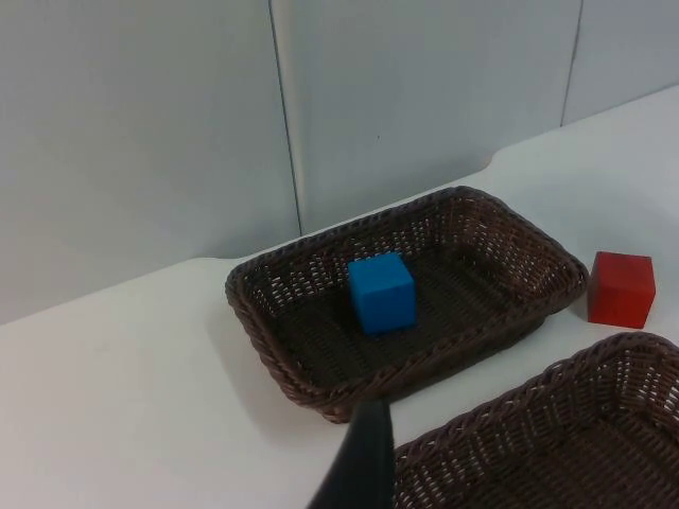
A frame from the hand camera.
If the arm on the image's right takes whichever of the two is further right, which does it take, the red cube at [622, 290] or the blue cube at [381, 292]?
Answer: The red cube.
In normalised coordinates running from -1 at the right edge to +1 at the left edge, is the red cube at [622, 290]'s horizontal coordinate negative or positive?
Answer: Negative.
